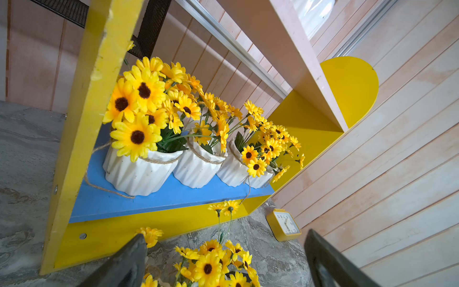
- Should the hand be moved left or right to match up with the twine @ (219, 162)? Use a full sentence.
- Compared with the jaws, the twine @ (219, 162) is off to the left.
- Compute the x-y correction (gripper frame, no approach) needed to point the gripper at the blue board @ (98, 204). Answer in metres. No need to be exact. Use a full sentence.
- The in-plane displacement from the gripper axis to the blue board @ (98, 204) amounts to 0.15 metres to the left and 0.06 metres down.
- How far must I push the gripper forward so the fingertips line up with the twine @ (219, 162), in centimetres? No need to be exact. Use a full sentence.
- Moving straight along its axis, the tool tip reaches the level of the twine @ (219, 162) after 18 centimetres.
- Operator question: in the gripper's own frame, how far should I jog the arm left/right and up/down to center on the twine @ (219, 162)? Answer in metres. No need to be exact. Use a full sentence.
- In the tool frame, pointing the fingers straight at the twine @ (219, 162) calls for a shift of 0.01 metres to the left and 0.07 metres down.
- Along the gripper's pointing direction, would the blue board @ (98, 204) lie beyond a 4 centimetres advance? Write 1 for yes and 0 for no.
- 1
